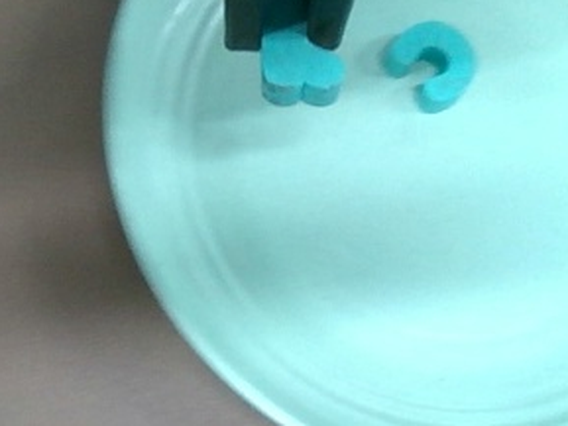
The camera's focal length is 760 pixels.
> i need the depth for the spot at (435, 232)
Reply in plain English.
In this image, the depth of the spot at (435, 232) is roughly 21.8 cm.
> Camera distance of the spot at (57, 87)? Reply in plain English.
The camera's distance to the spot at (57, 87) comes out to 22.3 cm.
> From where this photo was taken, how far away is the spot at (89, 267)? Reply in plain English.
From the viewpoint of this photo, the spot at (89, 267) is 21.0 cm away.
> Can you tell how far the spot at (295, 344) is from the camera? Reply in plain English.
From the viewpoint of this photo, the spot at (295, 344) is 20.0 cm away.
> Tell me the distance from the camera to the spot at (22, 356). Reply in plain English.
The z-distance from the camera to the spot at (22, 356) is 20.1 cm.
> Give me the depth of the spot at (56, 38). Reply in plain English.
The depth of the spot at (56, 38) is 22.7 cm.
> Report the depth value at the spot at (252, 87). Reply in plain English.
By my estimate, the spot at (252, 87) is 22.1 cm from the camera.
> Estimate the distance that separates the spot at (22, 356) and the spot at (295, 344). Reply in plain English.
The vector from the spot at (22, 356) to the spot at (295, 344) has a length of 7.4 cm.
